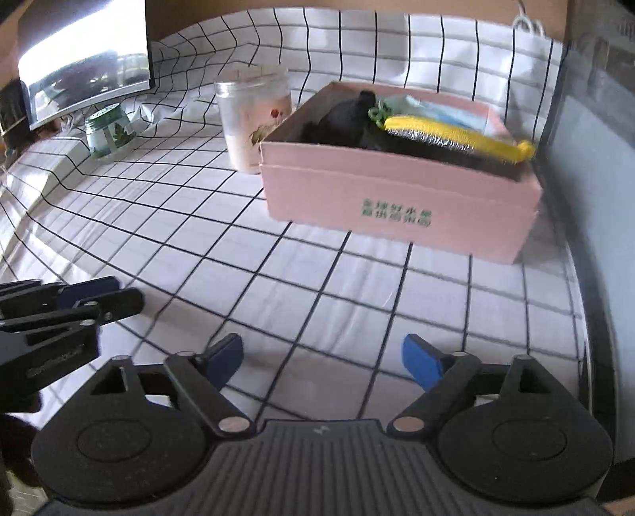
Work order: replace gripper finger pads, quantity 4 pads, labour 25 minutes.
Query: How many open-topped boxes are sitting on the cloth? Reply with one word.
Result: One
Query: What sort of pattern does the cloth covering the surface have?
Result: It has a grid of thin dark lines on a white background.
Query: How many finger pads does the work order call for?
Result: The work order calls for 4 pads.
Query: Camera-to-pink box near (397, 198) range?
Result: 186 millimetres, roughly.
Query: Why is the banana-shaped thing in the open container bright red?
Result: It's yellow, not red.
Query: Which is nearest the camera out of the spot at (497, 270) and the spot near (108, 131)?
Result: It looks like the spot at (497, 270) is nearer.
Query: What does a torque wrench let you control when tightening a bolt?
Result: How much torque is applied
